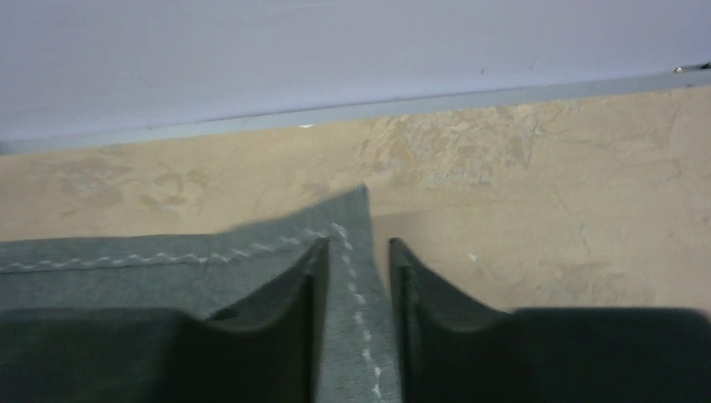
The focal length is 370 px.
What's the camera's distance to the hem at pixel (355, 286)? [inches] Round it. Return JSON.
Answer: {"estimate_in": 10}
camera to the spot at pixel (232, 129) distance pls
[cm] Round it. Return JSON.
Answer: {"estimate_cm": 34}
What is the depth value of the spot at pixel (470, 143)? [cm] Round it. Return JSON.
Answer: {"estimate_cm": 32}
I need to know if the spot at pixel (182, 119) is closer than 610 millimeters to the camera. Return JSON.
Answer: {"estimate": true}
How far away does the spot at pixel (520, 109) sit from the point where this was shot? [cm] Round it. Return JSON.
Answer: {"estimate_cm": 34}
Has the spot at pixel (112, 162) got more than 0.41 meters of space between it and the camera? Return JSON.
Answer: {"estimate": false}
